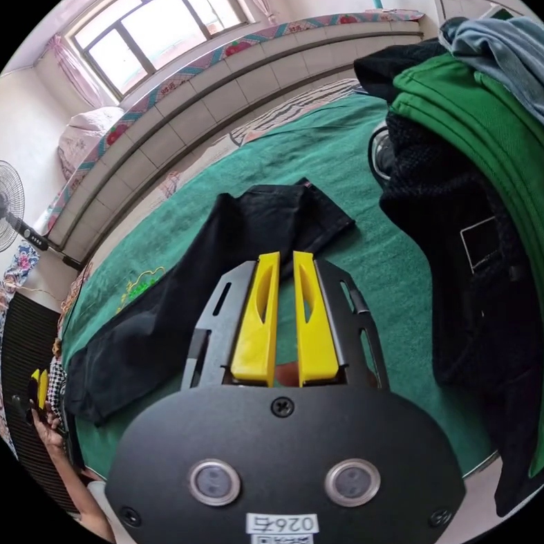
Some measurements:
| the surface at (291, 399) range from camera | 4.9 centimeters. |
| dist the surface at (298, 213) to the surface at (291, 399) | 23.6 centimeters. |
| viewer distance to the surface at (218, 330) | 7.6 centimeters. |
| distant one of the surface at (159, 189), the surface at (298, 213) | The surface at (159, 189). |
| 3D dist the surface at (411, 298) to the surface at (313, 171) | 24.7 centimeters. |
| measured depth of the surface at (411, 298) | 16.8 centimeters. |
| closest between the surface at (433, 350) and the surface at (313, 171) | The surface at (433, 350). |
